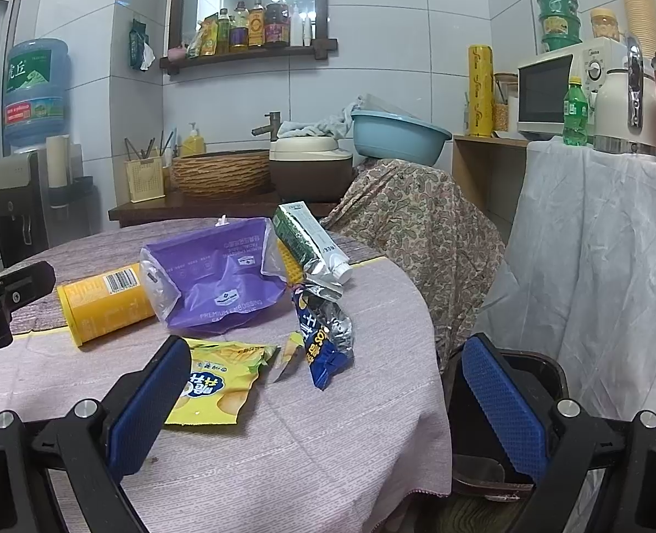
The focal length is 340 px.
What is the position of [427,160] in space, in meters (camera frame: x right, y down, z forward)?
(0.320, -0.334, 1.009)

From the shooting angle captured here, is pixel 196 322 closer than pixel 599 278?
Yes

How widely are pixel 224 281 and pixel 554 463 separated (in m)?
0.353

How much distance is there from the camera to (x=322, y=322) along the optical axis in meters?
0.297

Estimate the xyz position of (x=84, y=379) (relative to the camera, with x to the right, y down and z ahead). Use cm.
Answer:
(-23.4, 11.5, 25.2)

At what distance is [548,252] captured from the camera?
598mm

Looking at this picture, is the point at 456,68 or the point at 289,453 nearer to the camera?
the point at 289,453

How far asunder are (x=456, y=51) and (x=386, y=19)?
0.331 metres

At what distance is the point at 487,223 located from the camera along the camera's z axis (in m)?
1.013

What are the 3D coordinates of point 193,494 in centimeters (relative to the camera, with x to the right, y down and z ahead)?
(-8.6, 15.0, 17.0)

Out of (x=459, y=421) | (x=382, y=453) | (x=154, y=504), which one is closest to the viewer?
(x=154, y=504)

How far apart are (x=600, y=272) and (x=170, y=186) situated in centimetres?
140.3

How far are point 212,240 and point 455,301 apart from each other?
86.2 centimetres

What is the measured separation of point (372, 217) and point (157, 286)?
0.720 metres

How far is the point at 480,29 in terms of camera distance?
1.097 meters

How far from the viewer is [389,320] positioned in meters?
0.376

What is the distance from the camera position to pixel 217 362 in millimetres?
286

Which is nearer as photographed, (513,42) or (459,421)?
(459,421)

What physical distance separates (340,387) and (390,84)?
129.5 cm

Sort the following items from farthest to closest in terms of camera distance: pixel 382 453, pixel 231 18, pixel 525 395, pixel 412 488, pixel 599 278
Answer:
pixel 231 18, pixel 599 278, pixel 412 488, pixel 382 453, pixel 525 395

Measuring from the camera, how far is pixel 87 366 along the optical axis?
0.886 ft

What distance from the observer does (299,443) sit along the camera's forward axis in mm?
221

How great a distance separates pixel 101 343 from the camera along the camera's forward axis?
12.12 inches
